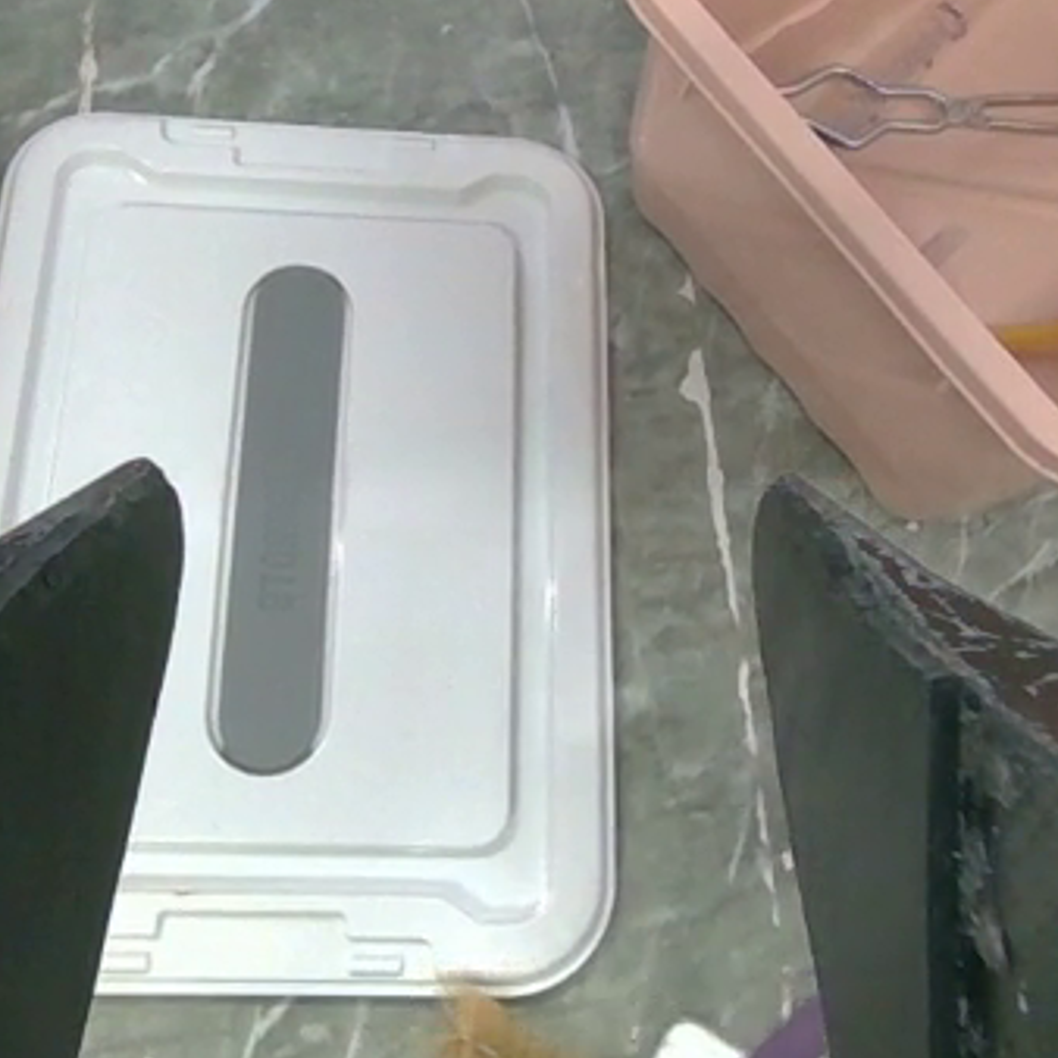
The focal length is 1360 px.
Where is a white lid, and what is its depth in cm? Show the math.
Pixel: (295, 302)
Endpoints: (280, 126), (280, 993)
Apparent span = 993 - 126 = 867 px
Actual span: about 28.9 cm
Depth = focal length * actual span / apparent span = 1360 * 28.9 / 867 = 45.3 cm
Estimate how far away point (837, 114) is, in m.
0.536
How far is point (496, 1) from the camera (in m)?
0.549
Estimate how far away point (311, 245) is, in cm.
48.1
